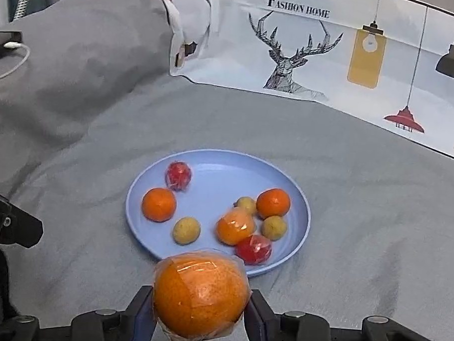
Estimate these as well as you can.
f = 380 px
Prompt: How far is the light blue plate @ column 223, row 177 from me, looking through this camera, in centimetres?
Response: approximately 46.5 centimetres

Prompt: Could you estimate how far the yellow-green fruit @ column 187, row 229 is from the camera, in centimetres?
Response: approximately 38.0 centimetres

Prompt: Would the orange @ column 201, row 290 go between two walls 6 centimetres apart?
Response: yes

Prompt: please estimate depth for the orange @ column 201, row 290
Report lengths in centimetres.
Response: approximately 12.3 centimetres

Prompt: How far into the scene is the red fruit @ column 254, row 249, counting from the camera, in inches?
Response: approximately 14.1 inches

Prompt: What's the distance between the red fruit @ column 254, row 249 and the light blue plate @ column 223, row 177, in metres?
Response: approximately 0.135 metres

